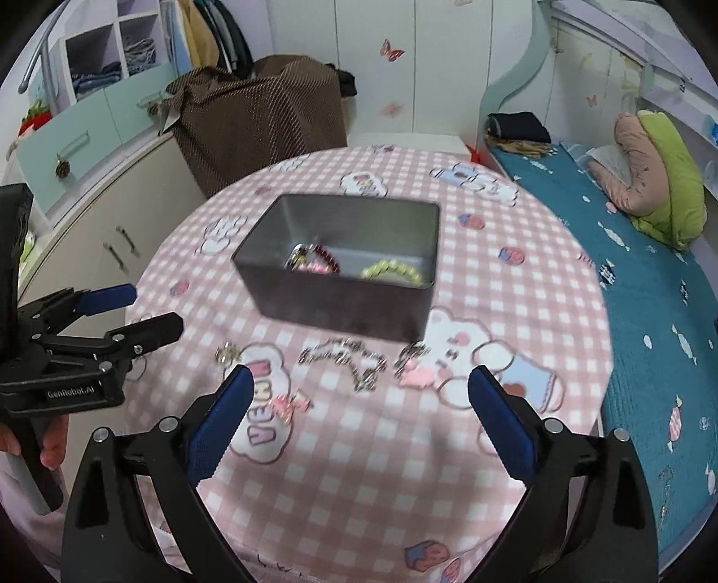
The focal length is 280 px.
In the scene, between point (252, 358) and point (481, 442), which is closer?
point (481, 442)

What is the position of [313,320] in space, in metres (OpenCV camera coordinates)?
(-0.035, 0.023, 0.215)

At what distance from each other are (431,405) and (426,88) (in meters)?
1.525

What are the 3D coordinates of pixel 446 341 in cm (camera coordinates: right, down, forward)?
(6.8, 3.9, 20.7)

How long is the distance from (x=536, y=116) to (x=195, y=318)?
1.761m

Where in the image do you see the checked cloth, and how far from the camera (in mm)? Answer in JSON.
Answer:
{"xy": [367, 470], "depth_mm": 151}

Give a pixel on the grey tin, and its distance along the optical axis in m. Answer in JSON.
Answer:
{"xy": [340, 286], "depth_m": 0.174}

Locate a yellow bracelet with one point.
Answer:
(393, 267)

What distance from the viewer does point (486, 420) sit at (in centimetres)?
8.7

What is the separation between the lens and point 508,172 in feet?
3.208

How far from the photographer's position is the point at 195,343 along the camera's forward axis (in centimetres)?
22.1

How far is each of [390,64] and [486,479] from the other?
62.32 inches

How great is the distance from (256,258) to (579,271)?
33.3 cm

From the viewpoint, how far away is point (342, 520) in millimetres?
129

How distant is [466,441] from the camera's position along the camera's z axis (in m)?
0.155

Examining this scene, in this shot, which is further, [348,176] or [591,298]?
[348,176]

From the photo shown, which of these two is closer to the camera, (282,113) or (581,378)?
(581,378)

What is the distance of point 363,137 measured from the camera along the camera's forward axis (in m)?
1.330

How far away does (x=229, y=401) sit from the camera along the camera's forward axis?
0.277 ft

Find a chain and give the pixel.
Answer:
[345, 359]

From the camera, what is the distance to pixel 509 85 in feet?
3.280
